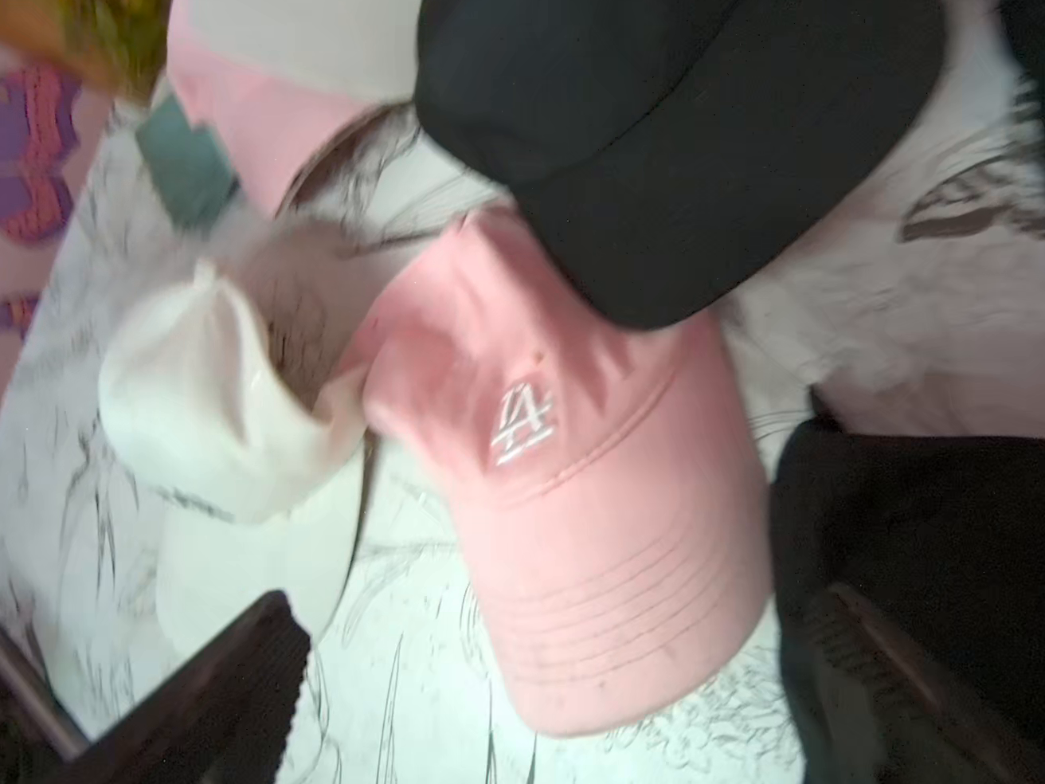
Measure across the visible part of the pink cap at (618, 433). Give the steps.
Real size ≈ 12.8 cm
Endpoints: (453, 519), (733, 375)
Size in pixels = √((733 − 453)² + (519 − 375)²) = 315 px
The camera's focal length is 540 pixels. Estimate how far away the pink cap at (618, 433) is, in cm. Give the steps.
Distance = focal length × real size / size in pixels = 540 × 12.8 / 315 = 21.9 cm
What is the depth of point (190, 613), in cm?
34.1
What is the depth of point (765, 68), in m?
0.202
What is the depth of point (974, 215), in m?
0.198
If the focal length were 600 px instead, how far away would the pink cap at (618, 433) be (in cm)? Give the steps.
Distance = focal length × real size / size in pixels = 600 × 12.8 / 315 = 24.4 cm
